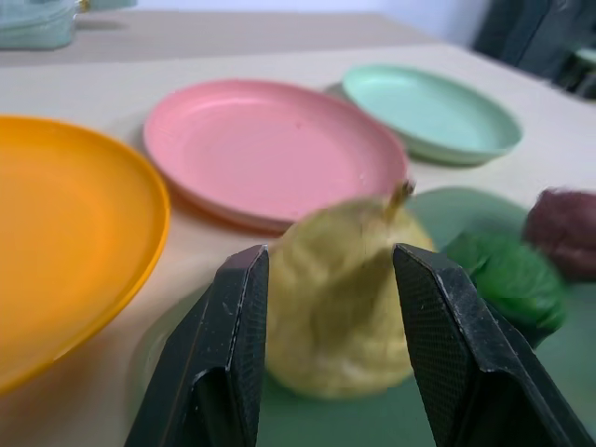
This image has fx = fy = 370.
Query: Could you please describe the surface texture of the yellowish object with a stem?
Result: Its surface looks wrinkled and uneven, with shiny highlights.
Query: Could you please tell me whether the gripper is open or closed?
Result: Open, around the yellowish object
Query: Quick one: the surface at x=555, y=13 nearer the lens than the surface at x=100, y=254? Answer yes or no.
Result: No.
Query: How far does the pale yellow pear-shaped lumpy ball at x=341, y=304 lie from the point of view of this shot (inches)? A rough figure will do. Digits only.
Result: 4
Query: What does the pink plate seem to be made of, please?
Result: Plastic, by the look of it
